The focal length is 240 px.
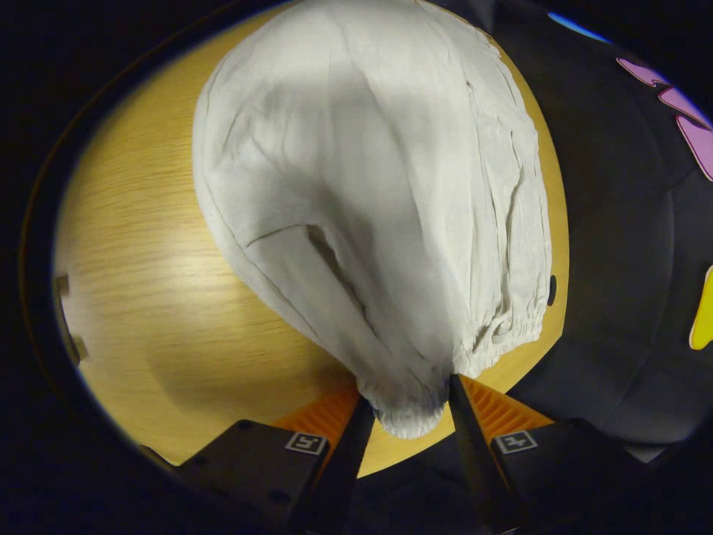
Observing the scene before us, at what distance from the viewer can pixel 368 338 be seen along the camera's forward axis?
0.113m

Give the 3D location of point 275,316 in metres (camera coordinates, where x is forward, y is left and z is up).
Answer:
(0.105, 0.038, -0.025)

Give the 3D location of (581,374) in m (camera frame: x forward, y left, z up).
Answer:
(0.290, -0.473, -0.270)

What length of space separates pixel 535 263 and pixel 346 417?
0.267 m

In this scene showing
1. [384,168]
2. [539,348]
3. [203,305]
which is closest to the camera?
[203,305]

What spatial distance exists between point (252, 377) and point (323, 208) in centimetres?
9.8

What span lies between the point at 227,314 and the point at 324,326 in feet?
0.149

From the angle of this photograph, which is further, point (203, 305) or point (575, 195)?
point (575, 195)

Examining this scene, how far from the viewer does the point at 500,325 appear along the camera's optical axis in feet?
0.564

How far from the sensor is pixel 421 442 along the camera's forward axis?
0.528 ft

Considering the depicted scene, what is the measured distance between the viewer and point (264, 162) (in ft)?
0.306

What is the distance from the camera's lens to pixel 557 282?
322mm

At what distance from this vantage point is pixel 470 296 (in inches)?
6.09

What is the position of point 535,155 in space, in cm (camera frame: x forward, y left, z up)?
(25.3, -26.5, 20.5)

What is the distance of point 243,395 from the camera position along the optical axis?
3.70 inches

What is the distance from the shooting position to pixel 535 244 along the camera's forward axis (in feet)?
0.742

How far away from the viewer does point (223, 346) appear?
0.092 meters

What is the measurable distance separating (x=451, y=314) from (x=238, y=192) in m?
0.146

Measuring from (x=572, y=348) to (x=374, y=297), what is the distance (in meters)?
0.547

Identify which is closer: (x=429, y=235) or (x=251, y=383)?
(x=251, y=383)

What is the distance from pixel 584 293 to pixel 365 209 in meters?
0.532

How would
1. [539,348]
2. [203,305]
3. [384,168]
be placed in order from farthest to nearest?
[539,348], [384,168], [203,305]
